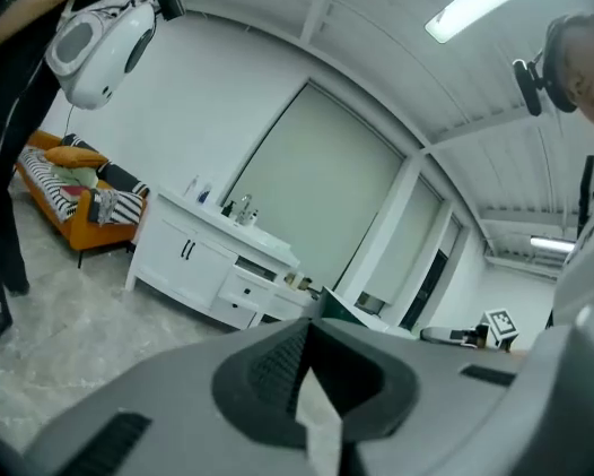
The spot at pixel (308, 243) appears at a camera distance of 1.85 m.
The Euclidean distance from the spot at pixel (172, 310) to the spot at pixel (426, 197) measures 3.26 m.
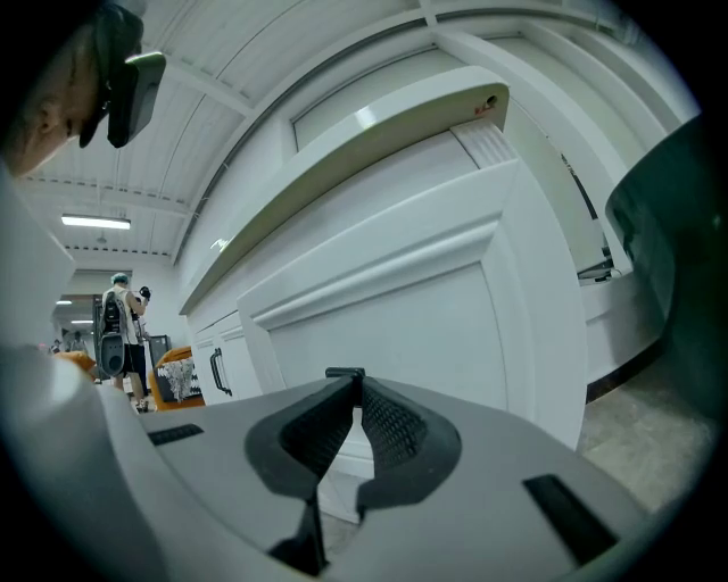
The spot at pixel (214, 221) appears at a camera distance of 1.54 m.
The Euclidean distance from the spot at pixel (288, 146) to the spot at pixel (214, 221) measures 1.26 m.
